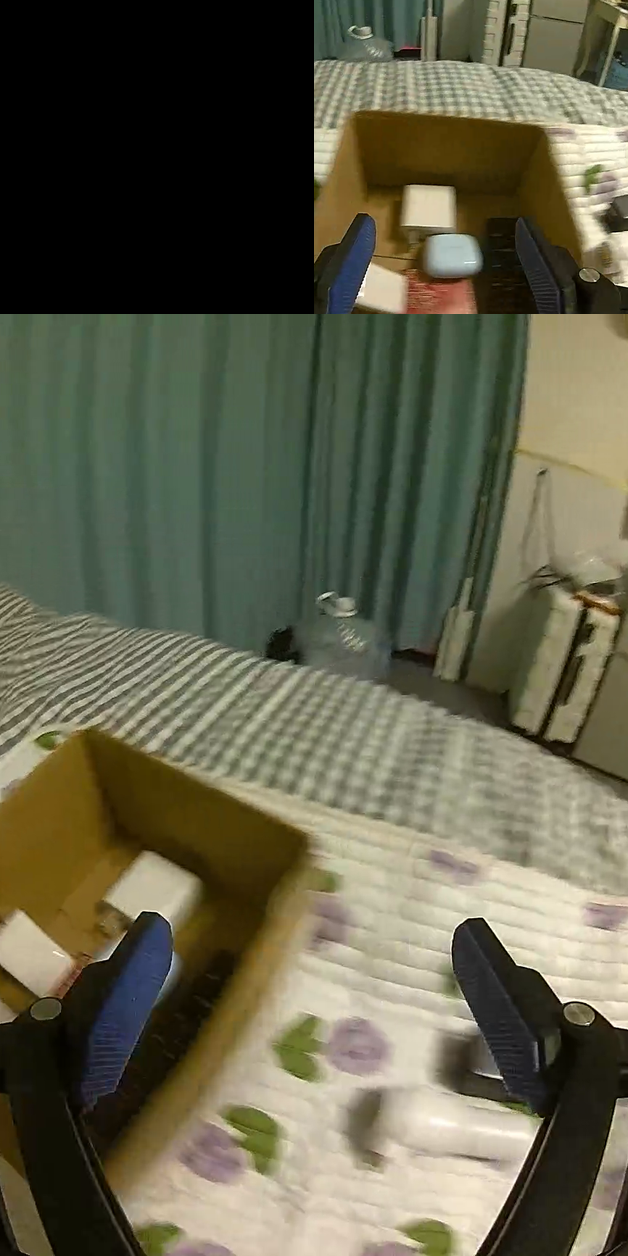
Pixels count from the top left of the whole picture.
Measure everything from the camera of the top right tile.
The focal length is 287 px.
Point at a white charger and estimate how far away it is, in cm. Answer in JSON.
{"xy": [428, 207], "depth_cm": 27.8}
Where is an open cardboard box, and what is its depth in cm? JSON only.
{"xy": [349, 154], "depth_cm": 24.5}
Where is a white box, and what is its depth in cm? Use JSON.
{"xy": [383, 289], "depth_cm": 21.4}
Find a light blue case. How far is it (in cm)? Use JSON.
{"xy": [453, 255], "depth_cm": 24.6}
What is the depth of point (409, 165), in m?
0.296
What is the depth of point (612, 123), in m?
0.439
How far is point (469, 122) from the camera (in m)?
0.256
